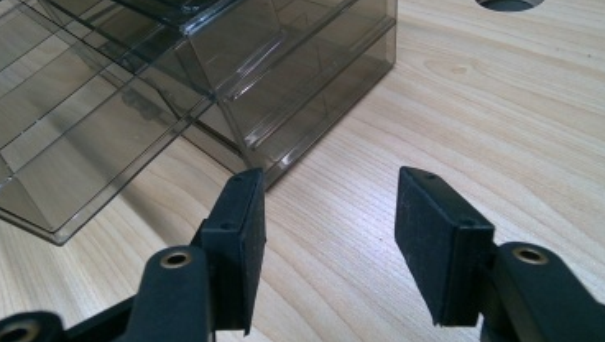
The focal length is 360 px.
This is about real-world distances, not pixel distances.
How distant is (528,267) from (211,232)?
0.06 m

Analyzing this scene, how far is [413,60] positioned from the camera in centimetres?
24.7

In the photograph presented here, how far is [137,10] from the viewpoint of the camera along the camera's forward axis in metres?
0.14

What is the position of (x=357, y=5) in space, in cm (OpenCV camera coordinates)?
(3.0, -9.0, 19.3)

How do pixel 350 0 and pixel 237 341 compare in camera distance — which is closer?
pixel 237 341

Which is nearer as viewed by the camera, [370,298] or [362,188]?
[370,298]

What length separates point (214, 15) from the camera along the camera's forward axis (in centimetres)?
13.1

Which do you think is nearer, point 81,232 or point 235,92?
point 235,92

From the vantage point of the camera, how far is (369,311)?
0.16 metres

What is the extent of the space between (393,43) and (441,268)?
0.19 metres

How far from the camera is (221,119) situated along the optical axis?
163 mm

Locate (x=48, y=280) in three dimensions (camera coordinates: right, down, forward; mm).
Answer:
(-141, 61, 197)

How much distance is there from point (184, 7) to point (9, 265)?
0.19m

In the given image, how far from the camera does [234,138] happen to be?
17.0cm

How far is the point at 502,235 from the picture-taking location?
0.542 feet

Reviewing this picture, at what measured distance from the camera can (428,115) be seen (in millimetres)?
215

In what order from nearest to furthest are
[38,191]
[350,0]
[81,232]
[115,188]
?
[38,191]
[115,188]
[350,0]
[81,232]

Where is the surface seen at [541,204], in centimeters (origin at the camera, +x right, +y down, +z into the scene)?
(11.4, 1.6, 17.0)

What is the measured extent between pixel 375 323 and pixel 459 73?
0.17m

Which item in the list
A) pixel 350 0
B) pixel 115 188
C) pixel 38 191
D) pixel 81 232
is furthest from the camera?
pixel 81 232

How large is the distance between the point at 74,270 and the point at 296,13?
18.2 centimetres

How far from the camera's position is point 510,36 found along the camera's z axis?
241 mm

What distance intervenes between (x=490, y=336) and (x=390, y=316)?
0.304 ft
